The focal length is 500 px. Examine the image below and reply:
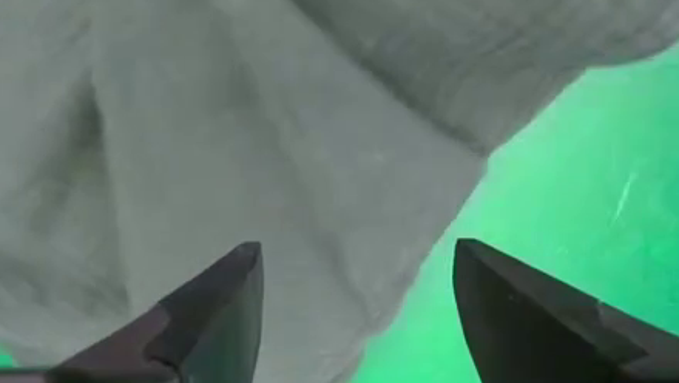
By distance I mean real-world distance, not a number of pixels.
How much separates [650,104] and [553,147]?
4.5cm

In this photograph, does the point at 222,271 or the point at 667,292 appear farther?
the point at 667,292

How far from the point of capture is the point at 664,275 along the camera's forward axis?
251mm

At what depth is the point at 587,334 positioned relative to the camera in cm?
6.7

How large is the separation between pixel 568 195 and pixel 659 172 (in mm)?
42

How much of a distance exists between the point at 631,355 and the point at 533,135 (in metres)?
0.176

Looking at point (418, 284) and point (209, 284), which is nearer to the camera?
point (209, 284)

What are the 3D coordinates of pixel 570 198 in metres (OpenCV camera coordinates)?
(0.105, 0.003, 0.236)

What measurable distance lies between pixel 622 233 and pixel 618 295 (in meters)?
0.033

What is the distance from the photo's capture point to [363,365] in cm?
26.1

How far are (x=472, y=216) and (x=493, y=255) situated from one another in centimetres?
14.4

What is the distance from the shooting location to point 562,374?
0.070 meters

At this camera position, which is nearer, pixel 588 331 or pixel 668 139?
pixel 588 331

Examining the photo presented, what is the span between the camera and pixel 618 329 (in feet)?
0.225

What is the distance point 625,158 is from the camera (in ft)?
0.762

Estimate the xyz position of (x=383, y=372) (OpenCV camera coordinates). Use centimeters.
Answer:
(2.2, 9.5, 26.3)

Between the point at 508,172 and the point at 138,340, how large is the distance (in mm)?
198

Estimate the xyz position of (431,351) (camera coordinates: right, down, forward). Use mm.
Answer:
(46, 82, 259)

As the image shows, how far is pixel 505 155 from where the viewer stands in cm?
22.8

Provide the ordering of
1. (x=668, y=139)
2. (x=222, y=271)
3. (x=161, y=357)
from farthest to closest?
(x=668, y=139), (x=222, y=271), (x=161, y=357)

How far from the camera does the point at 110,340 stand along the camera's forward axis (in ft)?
0.207

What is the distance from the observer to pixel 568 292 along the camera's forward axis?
8.2 centimetres

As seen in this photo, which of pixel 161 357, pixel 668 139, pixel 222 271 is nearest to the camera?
pixel 161 357
